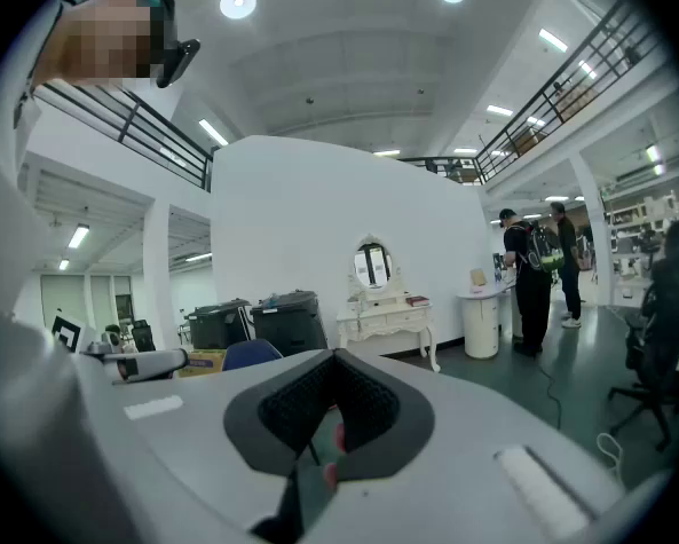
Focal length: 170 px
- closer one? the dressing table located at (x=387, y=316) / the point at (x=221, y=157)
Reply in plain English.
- It's the dressing table located at (x=387, y=316).
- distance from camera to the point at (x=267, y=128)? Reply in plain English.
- Estimated at 4.22 m.
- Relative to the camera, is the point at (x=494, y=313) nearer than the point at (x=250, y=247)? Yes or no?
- Yes.
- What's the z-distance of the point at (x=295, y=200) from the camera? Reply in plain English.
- It's about 2.13 m away.
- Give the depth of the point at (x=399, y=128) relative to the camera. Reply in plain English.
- Somewhere near 4.50 m.
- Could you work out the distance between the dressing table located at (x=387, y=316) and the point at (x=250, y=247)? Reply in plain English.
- roughly 1.92 m
